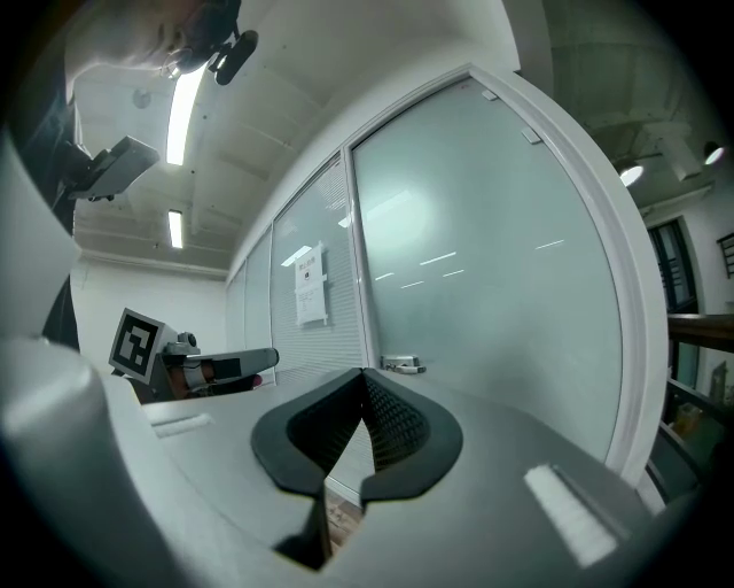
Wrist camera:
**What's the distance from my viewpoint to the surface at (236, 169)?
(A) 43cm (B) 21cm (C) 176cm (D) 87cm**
C

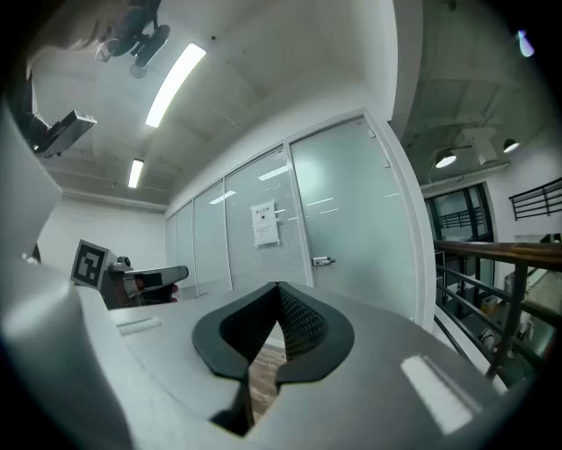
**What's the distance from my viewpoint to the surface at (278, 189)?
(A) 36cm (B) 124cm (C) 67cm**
B

